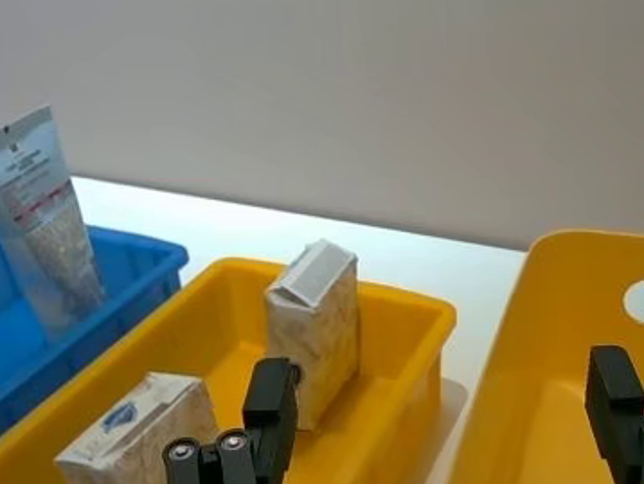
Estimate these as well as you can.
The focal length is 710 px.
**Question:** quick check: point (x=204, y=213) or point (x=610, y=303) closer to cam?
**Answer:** point (x=610, y=303)

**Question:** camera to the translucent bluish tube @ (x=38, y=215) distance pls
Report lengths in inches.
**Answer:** 19

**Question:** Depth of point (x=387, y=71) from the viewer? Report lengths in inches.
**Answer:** 24

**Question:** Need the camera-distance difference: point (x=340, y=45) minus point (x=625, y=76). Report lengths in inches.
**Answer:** 4

